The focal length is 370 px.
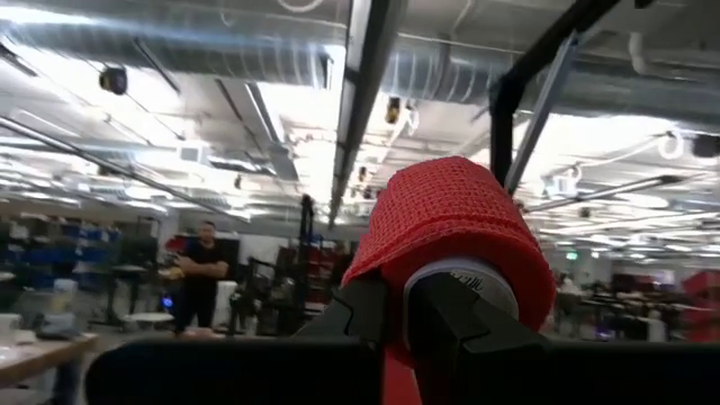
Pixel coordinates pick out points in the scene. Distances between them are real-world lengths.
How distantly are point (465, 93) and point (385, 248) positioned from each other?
2692 millimetres

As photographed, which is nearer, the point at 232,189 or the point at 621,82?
the point at 621,82

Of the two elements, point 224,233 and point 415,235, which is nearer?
point 415,235

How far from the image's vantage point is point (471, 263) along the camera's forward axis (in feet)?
0.290

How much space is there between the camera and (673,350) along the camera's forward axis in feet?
0.112

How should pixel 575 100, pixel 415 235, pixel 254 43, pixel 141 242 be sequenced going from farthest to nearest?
pixel 141 242, pixel 575 100, pixel 254 43, pixel 415 235

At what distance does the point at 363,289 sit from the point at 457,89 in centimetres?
266.9

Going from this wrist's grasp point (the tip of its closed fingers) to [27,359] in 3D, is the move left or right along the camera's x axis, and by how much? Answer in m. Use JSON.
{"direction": "left", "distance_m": 1.167}

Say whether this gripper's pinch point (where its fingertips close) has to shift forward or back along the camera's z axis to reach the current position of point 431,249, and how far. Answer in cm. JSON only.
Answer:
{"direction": "back", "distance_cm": 2.2}

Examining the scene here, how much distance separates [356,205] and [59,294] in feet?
11.275

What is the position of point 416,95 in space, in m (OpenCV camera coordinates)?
(0.388, -0.785, 2.590)

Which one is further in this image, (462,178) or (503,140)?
(503,140)

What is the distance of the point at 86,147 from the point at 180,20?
11.911 feet

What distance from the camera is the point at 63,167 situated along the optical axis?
4.866 m

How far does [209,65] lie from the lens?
243.4 cm

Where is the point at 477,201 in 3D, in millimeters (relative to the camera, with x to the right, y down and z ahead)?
(31, -1, 96)

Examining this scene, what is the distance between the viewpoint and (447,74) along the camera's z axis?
2.432m

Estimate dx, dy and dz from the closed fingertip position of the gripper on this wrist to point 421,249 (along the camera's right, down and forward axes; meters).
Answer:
(0.004, -0.009, -0.022)

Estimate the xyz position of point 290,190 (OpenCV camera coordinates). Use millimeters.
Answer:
(-1018, -209, 5206)

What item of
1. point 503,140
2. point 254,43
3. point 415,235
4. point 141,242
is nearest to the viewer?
point 415,235

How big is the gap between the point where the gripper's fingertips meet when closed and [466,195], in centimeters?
3.0

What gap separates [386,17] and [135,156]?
467.6cm

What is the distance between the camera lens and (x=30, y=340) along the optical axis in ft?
4.698

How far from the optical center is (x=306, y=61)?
7.868 feet

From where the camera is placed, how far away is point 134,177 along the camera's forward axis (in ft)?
16.352

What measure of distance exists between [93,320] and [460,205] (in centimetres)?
570.0

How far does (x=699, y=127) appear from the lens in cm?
273.8
